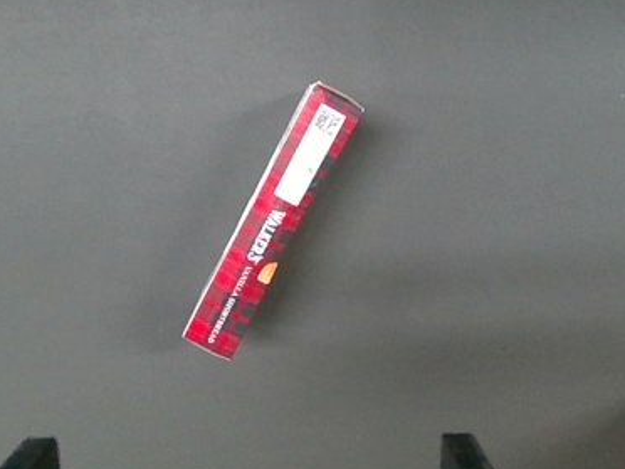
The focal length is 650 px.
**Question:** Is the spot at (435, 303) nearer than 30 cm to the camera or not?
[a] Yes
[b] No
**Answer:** b

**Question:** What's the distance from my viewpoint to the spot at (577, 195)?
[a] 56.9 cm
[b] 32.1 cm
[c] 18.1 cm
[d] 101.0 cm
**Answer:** a

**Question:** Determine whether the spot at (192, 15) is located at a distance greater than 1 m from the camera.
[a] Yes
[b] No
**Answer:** b

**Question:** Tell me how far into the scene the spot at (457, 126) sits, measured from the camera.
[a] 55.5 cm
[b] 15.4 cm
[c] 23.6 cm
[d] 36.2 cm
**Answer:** a

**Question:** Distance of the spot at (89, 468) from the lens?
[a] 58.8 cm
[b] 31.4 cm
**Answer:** a

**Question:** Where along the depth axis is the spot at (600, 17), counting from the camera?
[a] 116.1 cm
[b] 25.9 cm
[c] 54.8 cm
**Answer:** c

